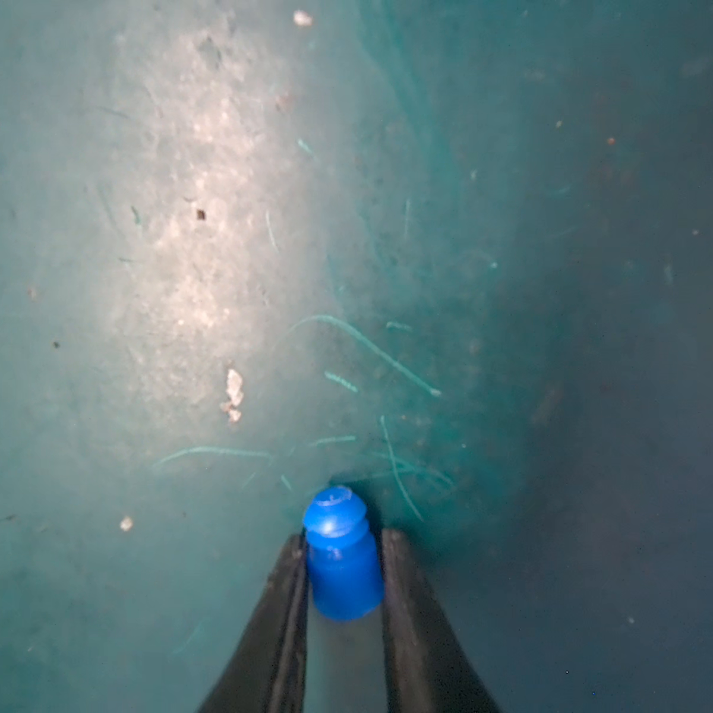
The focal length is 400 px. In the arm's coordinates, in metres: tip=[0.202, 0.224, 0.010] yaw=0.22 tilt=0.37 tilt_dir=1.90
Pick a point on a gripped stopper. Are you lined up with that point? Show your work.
Gripped stopper: pixel (343, 573)
Going straight down, the gripper lands at: (338, 561)
Error right in the picture ≈ 0.002 m
Error up in the picture ≈ 0.004 m
Picture right, in the arm's axes = (cos(yaw), sin(yaw)) = (cos(0.22), sin(0.22)) = (0.976, 0.218)
Picture up, in the arm's axes = (-sin(yaw), cos(yaw)) = (-0.218, 0.976)
Move = error right × picture right + error up × picture up = 0.002 × (0.976, 0.218) + 0.004 × (-0.218, 0.976) = (0.001, 0.004) m
Target = tip + move = (0.202, 0.224) + (0.001, 0.004) = (0.203, 0.228) m
Length of the move = √(0.001² + 0.004²) = 0.004 m
Lined up (within 0.02 m)? 0.004 < 0.02, so yes
